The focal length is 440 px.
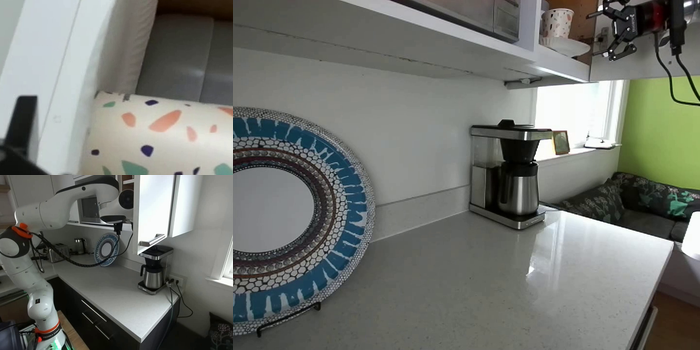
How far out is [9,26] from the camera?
2.011 feet

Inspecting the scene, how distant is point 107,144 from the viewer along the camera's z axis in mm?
227

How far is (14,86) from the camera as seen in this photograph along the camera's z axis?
23.4 centimetres

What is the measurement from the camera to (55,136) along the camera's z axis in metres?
0.227

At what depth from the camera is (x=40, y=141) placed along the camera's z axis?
8.95 inches

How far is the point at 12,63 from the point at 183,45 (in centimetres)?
19.2

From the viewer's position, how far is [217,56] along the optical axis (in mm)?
381

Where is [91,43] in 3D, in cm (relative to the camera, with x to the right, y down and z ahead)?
(-1.4, -2.4, 23.8)

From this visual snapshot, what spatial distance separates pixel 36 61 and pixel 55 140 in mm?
44

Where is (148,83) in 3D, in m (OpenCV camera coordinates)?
(0.027, -0.004, 0.384)

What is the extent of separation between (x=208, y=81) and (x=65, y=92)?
17.4 cm

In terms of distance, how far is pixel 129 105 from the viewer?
0.777 feet

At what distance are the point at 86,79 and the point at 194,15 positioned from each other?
0.812 ft

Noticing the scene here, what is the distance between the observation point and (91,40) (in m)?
0.238

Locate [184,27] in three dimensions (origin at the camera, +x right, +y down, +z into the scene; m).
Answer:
(0.061, -0.055, 0.402)

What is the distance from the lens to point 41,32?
0.240 metres

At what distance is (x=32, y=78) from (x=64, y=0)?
0.048m
